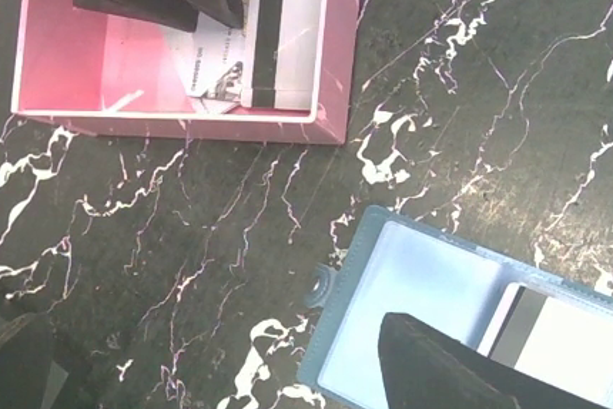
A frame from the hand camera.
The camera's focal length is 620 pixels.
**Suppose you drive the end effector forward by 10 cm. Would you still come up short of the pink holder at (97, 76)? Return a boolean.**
true

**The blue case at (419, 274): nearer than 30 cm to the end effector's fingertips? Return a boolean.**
true

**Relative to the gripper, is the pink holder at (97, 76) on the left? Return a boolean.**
true

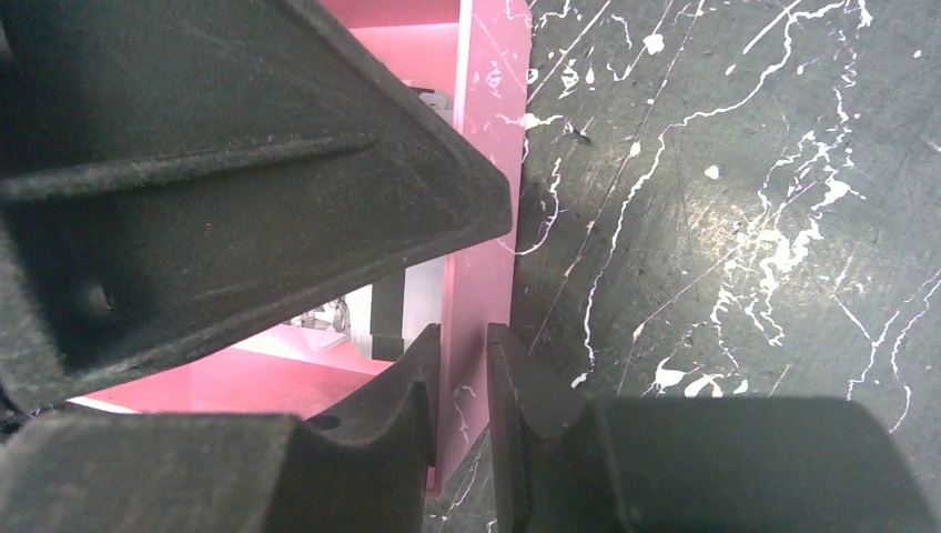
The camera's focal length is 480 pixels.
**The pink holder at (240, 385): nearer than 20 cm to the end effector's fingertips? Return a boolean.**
true

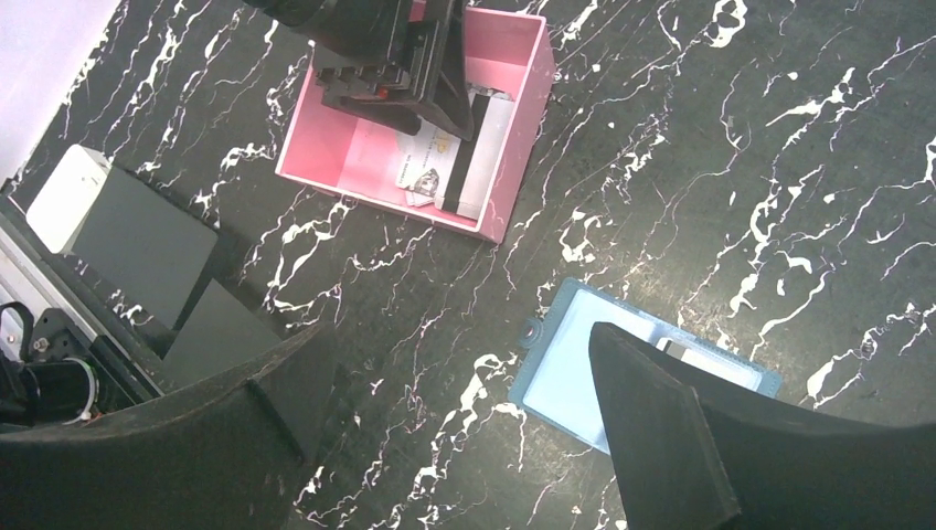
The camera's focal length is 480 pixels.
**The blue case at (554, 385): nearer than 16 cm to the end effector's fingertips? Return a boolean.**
false

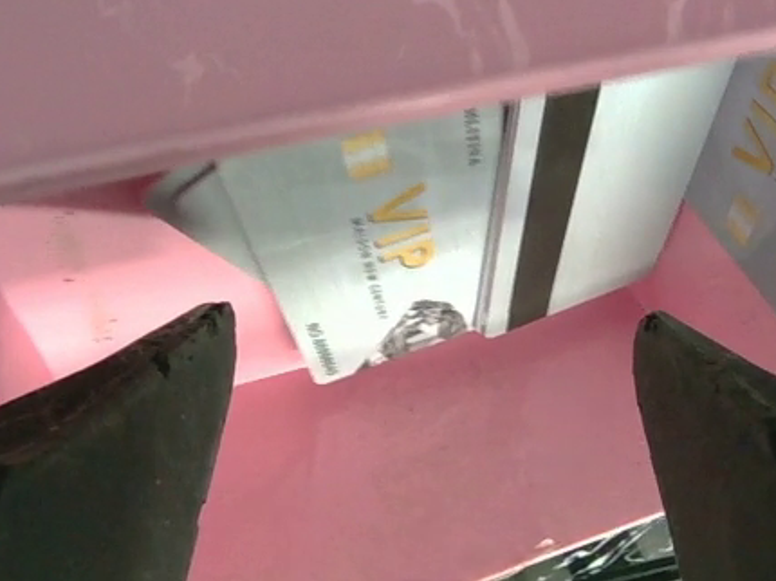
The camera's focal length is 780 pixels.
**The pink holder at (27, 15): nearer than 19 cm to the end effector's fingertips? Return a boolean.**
true

